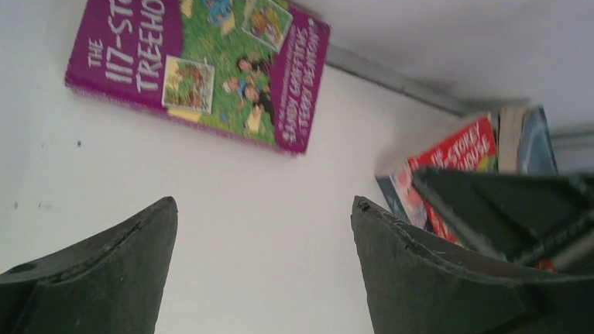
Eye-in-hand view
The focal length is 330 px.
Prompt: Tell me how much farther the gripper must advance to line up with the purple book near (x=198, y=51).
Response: Around 15.2 cm

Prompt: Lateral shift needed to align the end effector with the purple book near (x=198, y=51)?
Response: 5.2 cm to the left

